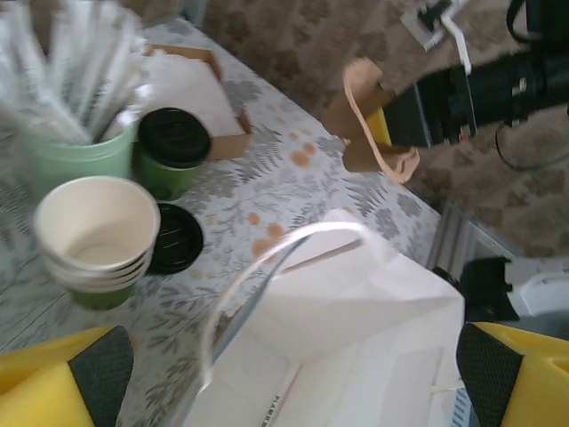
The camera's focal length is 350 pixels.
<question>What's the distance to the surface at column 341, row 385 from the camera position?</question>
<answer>12.3 inches</answer>
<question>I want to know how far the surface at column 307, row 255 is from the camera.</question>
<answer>10.9 inches</answer>
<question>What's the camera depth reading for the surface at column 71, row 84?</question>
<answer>13.2 inches</answer>
